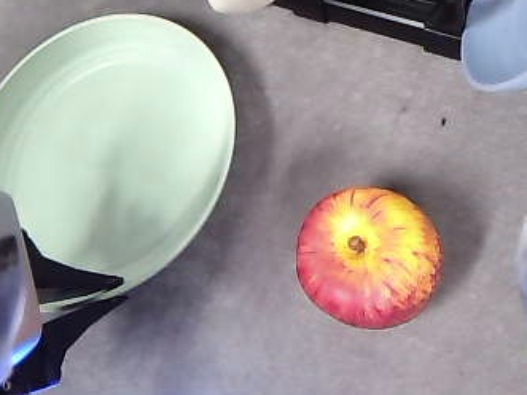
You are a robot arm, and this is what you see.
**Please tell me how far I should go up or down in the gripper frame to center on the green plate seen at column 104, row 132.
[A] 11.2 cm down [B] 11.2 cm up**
A

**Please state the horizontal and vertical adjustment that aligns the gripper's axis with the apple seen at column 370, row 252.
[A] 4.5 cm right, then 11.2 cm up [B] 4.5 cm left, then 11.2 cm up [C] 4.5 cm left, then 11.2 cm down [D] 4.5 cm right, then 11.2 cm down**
D

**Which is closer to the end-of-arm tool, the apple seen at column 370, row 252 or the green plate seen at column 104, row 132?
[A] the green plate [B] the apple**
B

